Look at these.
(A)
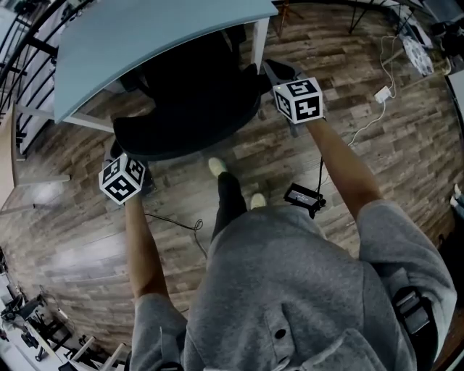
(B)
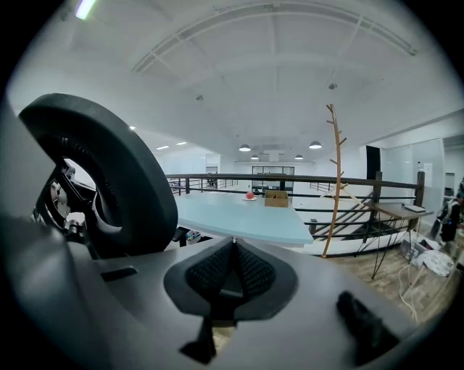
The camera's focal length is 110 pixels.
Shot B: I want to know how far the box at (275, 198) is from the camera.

0.89 meters

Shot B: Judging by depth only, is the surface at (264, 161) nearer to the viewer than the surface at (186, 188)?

no

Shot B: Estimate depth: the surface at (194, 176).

1.71 meters

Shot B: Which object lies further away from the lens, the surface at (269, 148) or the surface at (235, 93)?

the surface at (269, 148)

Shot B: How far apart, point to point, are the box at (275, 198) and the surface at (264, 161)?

7.54 meters

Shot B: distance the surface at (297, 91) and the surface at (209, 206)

4.12 meters

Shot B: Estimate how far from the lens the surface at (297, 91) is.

2.51 meters

